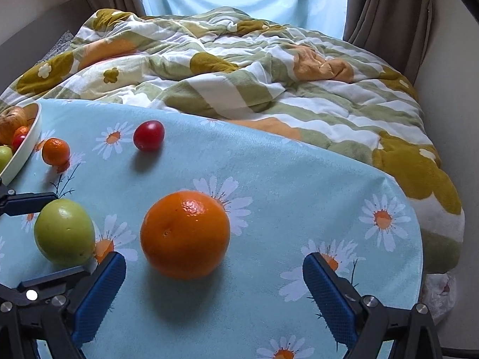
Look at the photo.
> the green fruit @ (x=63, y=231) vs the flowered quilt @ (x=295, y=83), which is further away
flowered quilt
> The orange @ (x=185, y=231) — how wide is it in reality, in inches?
2.1
